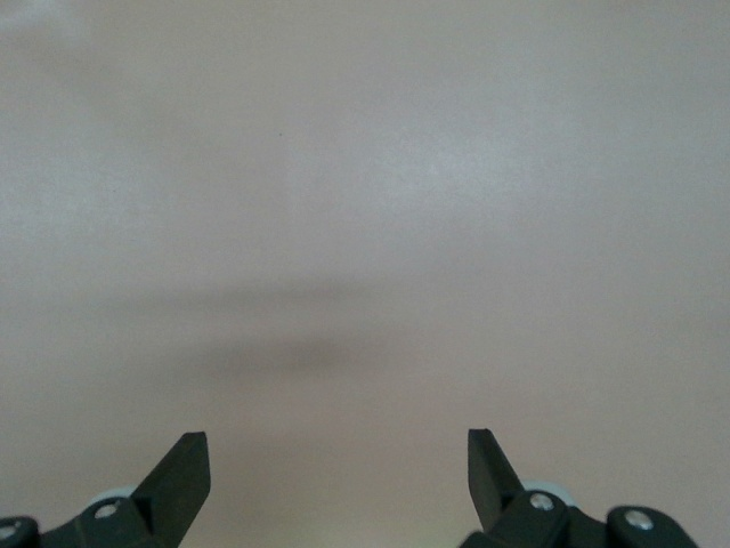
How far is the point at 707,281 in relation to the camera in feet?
1.998

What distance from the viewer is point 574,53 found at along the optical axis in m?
0.574

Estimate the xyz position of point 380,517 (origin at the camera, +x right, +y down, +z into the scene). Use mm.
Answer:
(19, 371, 672)

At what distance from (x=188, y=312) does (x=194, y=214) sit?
0.142m

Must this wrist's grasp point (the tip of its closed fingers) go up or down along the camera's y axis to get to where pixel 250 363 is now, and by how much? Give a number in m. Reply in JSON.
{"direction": "down", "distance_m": 0.069}

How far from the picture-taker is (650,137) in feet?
1.921

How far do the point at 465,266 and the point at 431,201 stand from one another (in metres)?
0.102

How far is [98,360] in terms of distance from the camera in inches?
25.65

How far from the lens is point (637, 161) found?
59.0 cm

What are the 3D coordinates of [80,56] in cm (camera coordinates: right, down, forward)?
(-39.1, -29.8, 59.4)

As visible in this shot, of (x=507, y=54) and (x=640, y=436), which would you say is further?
(x=640, y=436)

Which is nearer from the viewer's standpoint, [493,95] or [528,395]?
[493,95]

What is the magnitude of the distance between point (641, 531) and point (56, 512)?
86.6 cm

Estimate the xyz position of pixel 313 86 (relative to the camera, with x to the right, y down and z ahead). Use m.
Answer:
(-0.074, -0.255, 0.591)

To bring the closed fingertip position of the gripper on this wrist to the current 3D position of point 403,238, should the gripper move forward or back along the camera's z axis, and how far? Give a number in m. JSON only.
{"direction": "forward", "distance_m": 0.451}

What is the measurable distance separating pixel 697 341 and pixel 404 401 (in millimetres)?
426

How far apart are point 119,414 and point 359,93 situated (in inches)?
23.17

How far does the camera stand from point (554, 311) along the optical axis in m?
0.622

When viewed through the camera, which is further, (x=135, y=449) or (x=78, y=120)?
(x=135, y=449)

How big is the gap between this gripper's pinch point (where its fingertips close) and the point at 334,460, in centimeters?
54.5

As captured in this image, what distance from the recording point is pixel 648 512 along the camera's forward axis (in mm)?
96

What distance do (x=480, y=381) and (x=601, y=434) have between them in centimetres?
19.7

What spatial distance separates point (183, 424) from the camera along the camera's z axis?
66.2cm

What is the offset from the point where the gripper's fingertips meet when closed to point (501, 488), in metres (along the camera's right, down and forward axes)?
(0.045, -0.005, -0.050)

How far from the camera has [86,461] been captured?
0.673m
